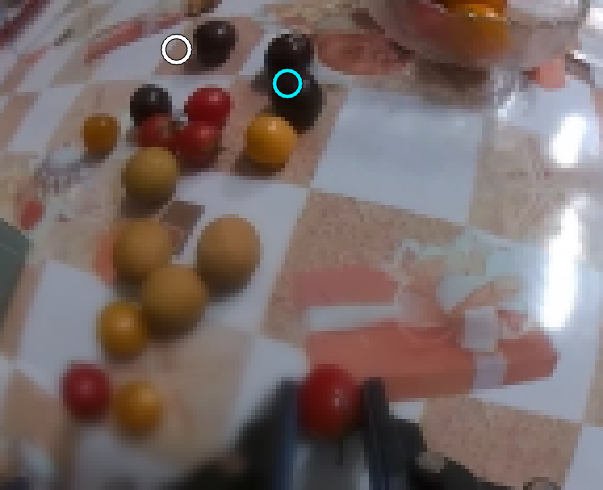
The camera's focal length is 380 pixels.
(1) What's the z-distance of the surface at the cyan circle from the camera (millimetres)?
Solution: 159
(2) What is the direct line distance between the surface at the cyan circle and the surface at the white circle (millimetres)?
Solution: 121
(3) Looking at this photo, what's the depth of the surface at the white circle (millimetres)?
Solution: 224
